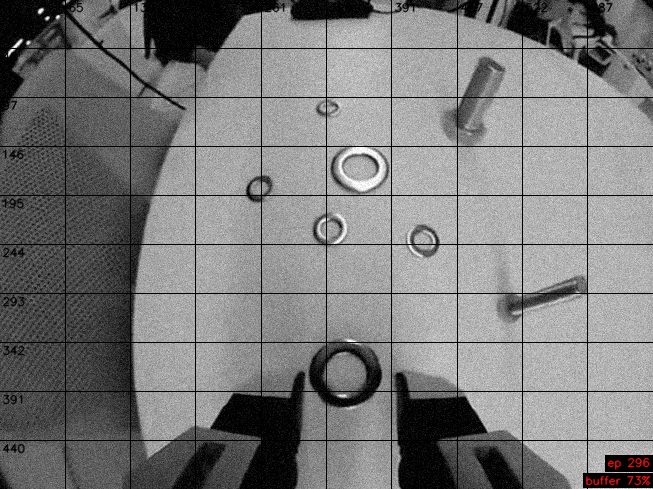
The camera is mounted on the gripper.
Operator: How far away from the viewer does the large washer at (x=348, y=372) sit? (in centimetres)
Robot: Looking through the camera, the large washer at (x=348, y=372) is about 11.9 centimeters away.
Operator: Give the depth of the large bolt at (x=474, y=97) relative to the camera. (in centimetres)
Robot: The camera sees the large bolt at (x=474, y=97) at a depth of 13.1 centimeters.
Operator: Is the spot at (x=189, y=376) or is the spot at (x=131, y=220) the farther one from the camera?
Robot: Between the spot at (x=189, y=376) and the spot at (x=131, y=220), the more distant from the lens is the spot at (x=131, y=220).
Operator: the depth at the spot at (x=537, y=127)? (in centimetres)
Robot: The camera sees the spot at (x=537, y=127) at a depth of 17.5 centimeters.
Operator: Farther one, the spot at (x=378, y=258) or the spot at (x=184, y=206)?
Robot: Of the spot at (x=378, y=258) and the spot at (x=184, y=206), the one sitting further away is the spot at (x=184, y=206).
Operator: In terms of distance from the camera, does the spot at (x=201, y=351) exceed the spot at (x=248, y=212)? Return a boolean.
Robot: False
